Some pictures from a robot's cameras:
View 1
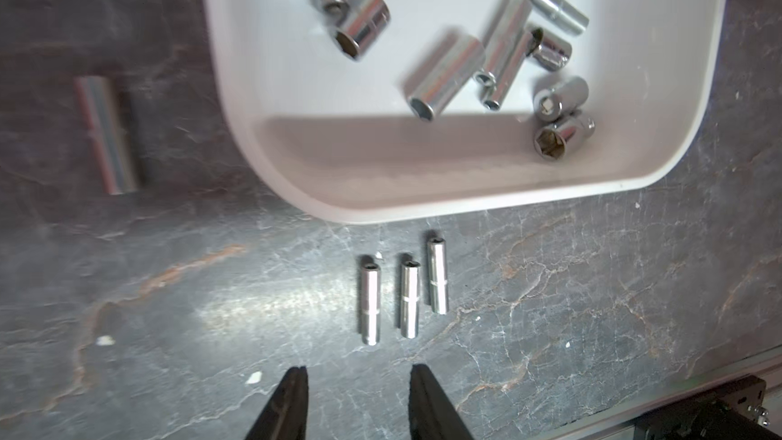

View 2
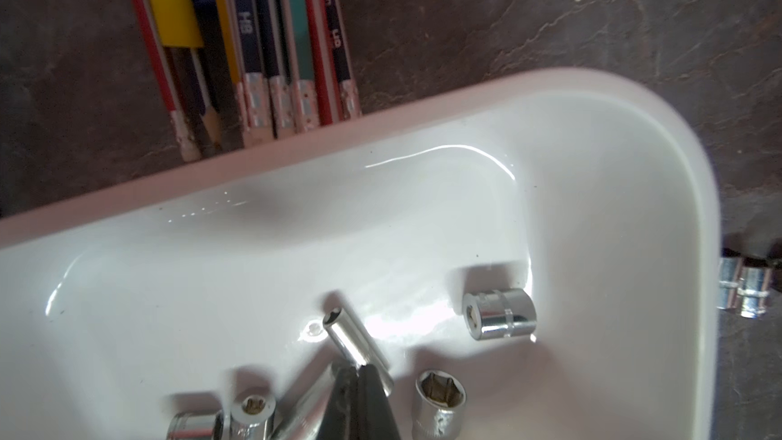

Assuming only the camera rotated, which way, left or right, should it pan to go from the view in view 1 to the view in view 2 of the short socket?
right
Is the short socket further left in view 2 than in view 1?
yes
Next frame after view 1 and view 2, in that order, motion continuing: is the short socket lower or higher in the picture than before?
lower
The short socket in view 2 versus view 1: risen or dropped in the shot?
dropped
